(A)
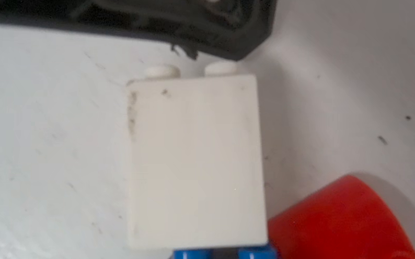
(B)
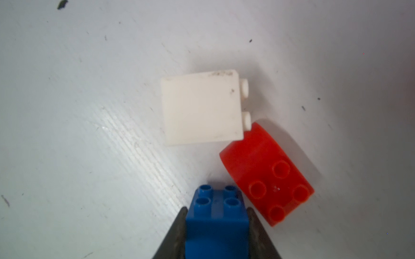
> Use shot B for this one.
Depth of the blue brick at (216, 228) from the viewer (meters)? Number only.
0.075
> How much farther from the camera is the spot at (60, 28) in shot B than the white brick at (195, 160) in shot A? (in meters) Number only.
0.021
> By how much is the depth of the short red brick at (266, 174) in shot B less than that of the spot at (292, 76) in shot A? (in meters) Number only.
0.028
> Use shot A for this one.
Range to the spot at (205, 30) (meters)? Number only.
0.095
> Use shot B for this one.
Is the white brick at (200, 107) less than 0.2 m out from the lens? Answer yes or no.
Yes.
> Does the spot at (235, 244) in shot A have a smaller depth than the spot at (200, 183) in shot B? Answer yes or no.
Yes.
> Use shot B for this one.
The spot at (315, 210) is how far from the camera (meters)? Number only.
0.108
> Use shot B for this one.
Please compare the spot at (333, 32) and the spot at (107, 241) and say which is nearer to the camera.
spot at (333, 32)
